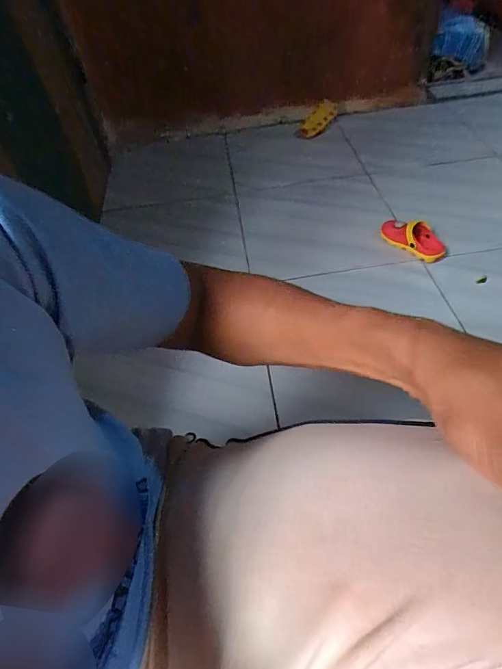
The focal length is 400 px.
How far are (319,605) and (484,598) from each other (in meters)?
0.09

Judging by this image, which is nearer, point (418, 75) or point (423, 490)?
point (423, 490)

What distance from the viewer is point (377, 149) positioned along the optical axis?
49.76 inches

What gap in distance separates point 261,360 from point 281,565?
0.16 m

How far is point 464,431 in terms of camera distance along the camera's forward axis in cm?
18.2

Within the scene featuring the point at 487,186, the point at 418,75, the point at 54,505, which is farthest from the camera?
the point at 418,75

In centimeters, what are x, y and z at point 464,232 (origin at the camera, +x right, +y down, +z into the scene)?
(53.9, -25.8, 100.3)

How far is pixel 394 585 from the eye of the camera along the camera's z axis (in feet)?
0.63

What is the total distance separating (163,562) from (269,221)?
0.94m

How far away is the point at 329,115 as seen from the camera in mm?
1237

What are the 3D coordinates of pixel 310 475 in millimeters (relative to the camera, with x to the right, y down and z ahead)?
(38, 89, 251)

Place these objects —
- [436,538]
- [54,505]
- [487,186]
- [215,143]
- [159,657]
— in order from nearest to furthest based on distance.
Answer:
1. [436,538]
2. [54,505]
3. [159,657]
4. [487,186]
5. [215,143]

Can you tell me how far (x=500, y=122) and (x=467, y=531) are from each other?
139.5cm

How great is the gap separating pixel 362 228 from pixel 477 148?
45.8 cm

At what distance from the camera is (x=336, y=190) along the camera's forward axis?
1.14 m

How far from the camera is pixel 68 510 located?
9.90 inches

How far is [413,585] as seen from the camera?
0.18 meters

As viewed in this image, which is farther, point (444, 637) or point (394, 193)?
point (394, 193)

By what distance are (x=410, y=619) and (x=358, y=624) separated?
3.3 cm

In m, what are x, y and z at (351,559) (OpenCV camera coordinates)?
(0.053, 0.118, 0.208)

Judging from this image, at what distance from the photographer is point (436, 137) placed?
1.20 meters

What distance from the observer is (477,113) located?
1207 mm

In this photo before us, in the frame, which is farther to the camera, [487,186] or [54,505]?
[487,186]
